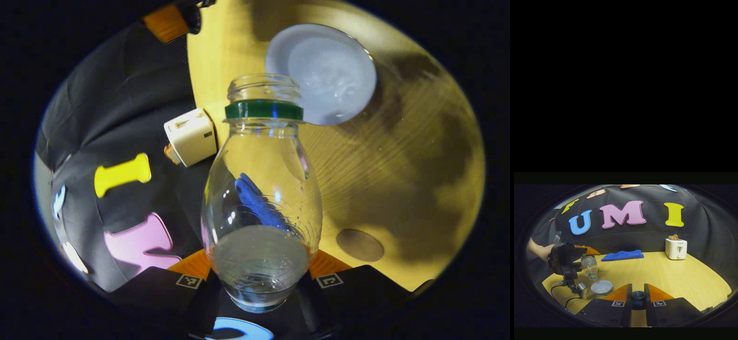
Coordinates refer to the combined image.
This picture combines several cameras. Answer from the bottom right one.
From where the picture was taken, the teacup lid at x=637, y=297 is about 3.7 inches away.
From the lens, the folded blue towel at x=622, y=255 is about 26.2 inches away.
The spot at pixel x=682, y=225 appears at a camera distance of 18.0 inches.
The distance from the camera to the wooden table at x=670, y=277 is 11.7 inches.
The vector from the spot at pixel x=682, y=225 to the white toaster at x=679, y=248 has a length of 11.6 inches.
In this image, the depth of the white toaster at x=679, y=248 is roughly 15.1 inches.
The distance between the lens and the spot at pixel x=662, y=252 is 24.8 inches.
